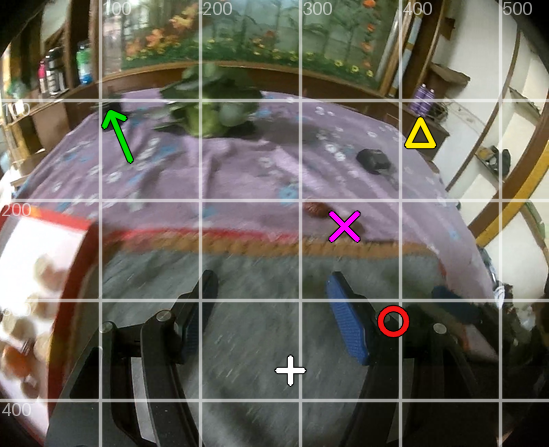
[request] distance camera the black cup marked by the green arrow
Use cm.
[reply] About 27.6 cm
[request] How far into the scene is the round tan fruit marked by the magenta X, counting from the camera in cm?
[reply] About 20.9 cm
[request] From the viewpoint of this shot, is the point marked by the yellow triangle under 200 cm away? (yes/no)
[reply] Yes
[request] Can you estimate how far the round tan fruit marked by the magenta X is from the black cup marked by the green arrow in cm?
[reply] About 44.8 cm
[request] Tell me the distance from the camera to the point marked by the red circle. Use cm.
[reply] About 7.0 cm
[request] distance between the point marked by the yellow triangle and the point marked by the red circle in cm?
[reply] About 154.7 cm
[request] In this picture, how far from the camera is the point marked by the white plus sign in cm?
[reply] About 12.8 cm
